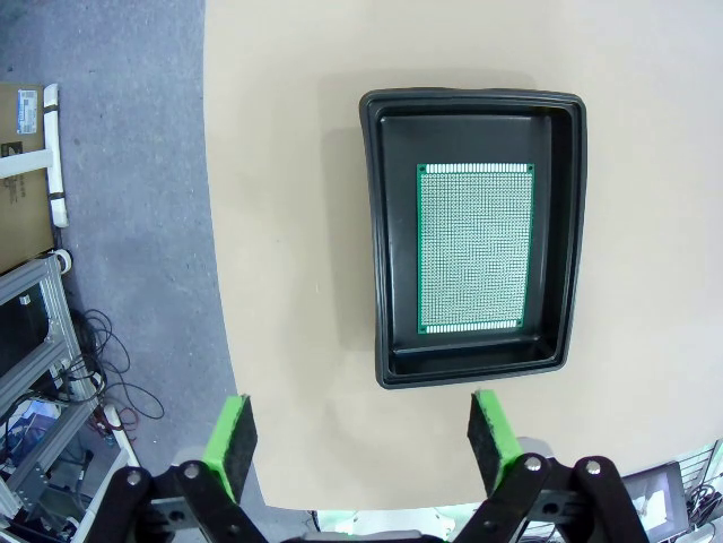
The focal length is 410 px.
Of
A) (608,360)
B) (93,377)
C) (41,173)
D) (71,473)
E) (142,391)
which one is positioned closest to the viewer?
(608,360)

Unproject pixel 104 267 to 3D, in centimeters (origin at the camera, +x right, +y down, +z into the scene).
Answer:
(-89.5, -3.0, 122.2)

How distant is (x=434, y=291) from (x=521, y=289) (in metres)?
0.065

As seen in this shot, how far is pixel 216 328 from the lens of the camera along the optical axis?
1293 millimetres

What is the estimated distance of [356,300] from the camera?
0.284 metres

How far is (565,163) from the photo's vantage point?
233mm

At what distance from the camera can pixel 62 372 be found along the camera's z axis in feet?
3.715

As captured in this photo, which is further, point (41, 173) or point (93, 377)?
point (93, 377)

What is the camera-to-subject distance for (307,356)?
300 mm

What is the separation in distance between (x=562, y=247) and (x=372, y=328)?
0.476 feet

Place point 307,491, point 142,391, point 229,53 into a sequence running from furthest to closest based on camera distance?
1. point 142,391
2. point 307,491
3. point 229,53

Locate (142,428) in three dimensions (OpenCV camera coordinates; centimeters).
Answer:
(-92.8, 64.5, 147.2)

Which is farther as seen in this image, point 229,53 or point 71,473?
point 71,473

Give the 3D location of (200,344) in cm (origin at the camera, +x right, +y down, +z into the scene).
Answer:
(-55.6, 23.6, 131.8)

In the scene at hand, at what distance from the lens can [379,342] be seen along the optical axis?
0.845 feet

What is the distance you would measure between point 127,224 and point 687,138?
4.564ft

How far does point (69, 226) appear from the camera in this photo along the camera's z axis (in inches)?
45.95

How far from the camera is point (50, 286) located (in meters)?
1.054

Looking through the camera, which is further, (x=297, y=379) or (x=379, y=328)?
(x=297, y=379)

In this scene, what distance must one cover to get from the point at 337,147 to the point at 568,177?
15.0 cm

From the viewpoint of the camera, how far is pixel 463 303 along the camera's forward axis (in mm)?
283

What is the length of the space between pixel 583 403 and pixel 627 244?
15.0 cm

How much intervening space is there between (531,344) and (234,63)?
28.6 cm
